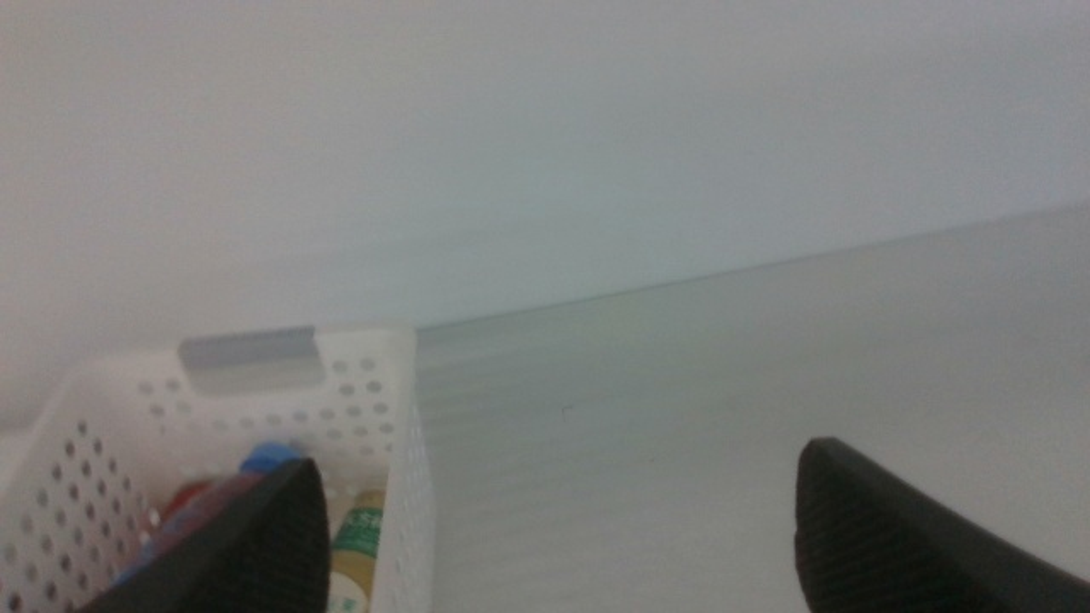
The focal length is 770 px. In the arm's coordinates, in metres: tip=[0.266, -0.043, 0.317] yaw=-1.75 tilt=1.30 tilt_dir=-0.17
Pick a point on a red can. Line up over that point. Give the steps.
Red can: at (189, 504)
Going straight down, the gripper lands: below the picture
Gap right in the picture ~ -0.200 m
Gap up in the picture ~ 0.185 m
Picture right, in the arm's axes = (cos(yaw), sin(yaw)) = (cos(-1.75), sin(-1.75)) = (-0.178, -0.984)
Picture up, in the arm's axes = (-sin(yaw), cos(yaw)) = (0.984, -0.178)
Move = gap right * picture right + gap up * picture up = -0.200 * (-0.178, -0.984) + 0.185 * (0.984, -0.178) = (0.218, 0.164) m
Goal = tip + move = (0.266, -0.043) + (0.218, 0.164) = (0.484, 0.121) m
Distance to move = sqrt(0.218**2 + 0.164**2) = 0.273 m
Lined up to begin with (within 0.02 m)? 0.273 >= 0.02, so no
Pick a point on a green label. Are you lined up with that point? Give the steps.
Green label: at (358, 540)
Going straight down, the gripper lands: below the picture
Gap right in the picture ~ -0.118 m
Gap up in the picture ~ 0.179 m
Picture right, in the arm's axes = (cos(yaw), sin(yaw)) = (cos(-1.75), sin(-1.75)) = (-0.178, -0.984)
Picture up, in the arm's axes = (-sin(yaw), cos(yaw)) = (0.984, -0.178)
Move = gap right * picture right + gap up * picture up = -0.118 * (-0.178, -0.984) + 0.179 * (0.984, -0.178) = (0.197, 0.084) m
Goal = tip + move = (0.266, -0.043) + (0.197, 0.084) = (0.463, 0.041) m
Distance to move = sqrt(0.197**2 + 0.084**2) = 0.214 m
Lined up (within 0.02 m)? 0.214 >= 0.02, so no
